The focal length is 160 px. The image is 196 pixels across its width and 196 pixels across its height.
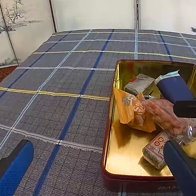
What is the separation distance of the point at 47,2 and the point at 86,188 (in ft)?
3.170

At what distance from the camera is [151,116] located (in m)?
0.210

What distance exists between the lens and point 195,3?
0.593 meters

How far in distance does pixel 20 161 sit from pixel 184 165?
0.330 ft

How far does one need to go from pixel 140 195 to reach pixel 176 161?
103 millimetres

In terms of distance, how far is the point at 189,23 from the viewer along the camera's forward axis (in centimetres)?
68.2

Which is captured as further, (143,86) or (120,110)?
(143,86)

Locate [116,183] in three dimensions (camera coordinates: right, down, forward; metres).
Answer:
(0.019, 0.088, 0.141)

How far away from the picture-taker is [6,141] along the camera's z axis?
0.753 ft

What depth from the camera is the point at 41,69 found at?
1.371 feet

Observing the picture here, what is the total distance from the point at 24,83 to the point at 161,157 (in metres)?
0.354

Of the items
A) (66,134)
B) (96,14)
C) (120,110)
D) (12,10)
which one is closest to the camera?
(120,110)

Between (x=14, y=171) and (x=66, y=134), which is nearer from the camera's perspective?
(x=14, y=171)

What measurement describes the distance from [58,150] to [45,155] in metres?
0.021

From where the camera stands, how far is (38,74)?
15.61 inches

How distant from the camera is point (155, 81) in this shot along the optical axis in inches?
10.14

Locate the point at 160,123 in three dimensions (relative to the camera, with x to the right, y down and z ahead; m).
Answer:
(0.084, 0.034, 0.195)

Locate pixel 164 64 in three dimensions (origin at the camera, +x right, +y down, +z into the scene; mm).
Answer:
(138, -70, 295)

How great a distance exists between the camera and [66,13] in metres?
0.806

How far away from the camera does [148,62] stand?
30.0 centimetres

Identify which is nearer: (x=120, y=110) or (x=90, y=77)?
(x=120, y=110)

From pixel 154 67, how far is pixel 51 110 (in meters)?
0.223

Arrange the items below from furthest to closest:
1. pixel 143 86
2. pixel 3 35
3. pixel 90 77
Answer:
pixel 3 35
pixel 90 77
pixel 143 86
